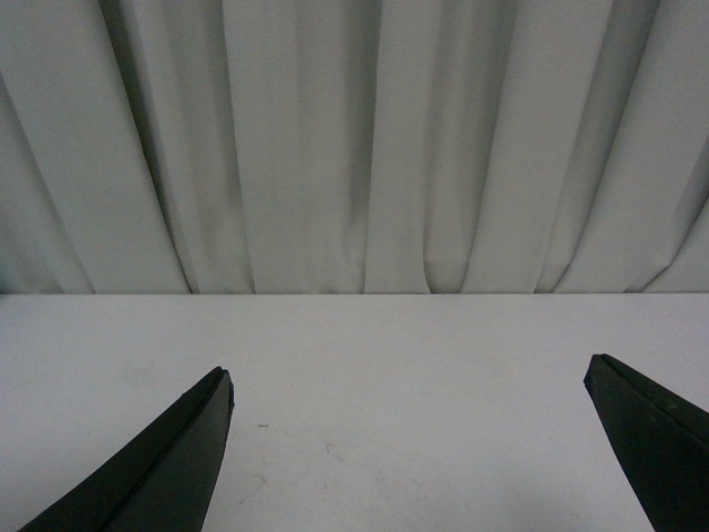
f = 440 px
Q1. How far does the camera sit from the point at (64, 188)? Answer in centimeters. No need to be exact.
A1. 50

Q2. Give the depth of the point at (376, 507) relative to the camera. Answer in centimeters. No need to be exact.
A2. 34

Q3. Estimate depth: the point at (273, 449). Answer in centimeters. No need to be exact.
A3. 39

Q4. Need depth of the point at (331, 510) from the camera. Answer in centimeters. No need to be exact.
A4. 34

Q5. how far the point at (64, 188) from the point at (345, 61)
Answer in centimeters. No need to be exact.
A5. 35

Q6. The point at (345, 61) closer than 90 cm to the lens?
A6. Yes

